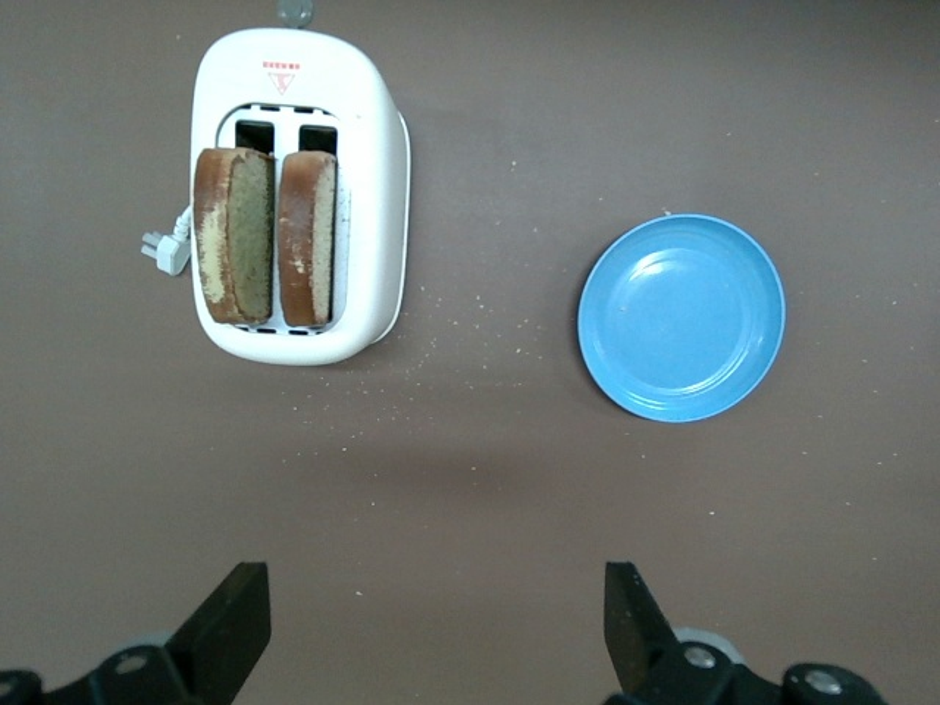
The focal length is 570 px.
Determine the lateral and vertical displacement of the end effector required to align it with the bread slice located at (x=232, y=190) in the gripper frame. left by 12.3 cm, up by 14.2 cm
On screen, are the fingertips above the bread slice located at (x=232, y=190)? no
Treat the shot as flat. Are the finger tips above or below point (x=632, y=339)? below
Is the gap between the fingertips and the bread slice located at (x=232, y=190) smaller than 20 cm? no
